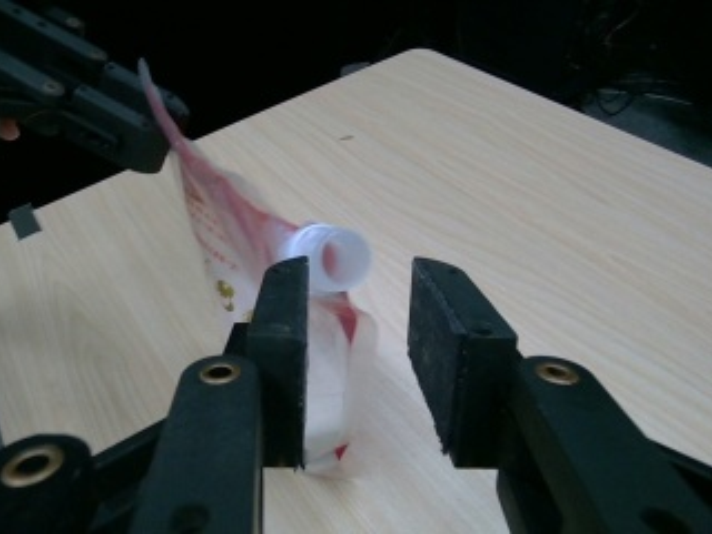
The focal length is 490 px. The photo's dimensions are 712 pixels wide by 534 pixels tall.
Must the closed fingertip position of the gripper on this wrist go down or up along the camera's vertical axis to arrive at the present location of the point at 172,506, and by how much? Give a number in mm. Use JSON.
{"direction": "down", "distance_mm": 17}

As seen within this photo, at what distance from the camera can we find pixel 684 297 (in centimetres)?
36.7

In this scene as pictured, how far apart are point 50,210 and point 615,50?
1875 millimetres

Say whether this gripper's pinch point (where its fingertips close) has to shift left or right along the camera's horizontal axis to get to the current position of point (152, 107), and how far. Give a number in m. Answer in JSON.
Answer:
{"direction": "left", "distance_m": 0.087}

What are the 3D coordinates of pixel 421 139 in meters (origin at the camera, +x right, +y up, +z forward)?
(0.067, 0.133, 0.509)

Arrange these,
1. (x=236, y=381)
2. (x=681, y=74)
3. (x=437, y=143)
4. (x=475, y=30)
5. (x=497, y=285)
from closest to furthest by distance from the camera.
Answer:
(x=236, y=381) < (x=497, y=285) < (x=437, y=143) < (x=475, y=30) < (x=681, y=74)

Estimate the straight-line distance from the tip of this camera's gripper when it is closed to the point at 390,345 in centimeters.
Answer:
23.4

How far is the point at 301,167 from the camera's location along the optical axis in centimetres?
48.1

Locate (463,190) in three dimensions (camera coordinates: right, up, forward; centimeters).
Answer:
(9.8, 7.1, 45.3)

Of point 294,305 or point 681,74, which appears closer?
point 294,305

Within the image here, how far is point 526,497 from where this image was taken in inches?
2.85

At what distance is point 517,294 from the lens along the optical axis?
37.0cm

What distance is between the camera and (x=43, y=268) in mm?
394

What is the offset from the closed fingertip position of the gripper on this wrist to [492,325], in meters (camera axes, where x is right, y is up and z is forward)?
(0.021, -0.003, -0.034)

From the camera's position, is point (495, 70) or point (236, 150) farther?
point (495, 70)

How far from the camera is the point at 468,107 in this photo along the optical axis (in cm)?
54.7

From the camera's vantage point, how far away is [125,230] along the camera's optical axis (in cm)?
42.4

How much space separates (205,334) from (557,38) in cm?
148.6

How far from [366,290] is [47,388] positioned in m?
0.236

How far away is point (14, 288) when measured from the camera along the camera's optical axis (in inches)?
14.93

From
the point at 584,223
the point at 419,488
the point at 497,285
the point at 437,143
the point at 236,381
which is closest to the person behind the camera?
the point at 236,381

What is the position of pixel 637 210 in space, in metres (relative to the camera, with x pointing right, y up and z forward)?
(0.239, 0.049, 0.431)

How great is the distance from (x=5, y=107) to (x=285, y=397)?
0.170m

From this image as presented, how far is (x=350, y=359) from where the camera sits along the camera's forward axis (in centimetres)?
18.1

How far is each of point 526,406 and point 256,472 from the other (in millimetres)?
39

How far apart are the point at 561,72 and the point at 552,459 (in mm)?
1701
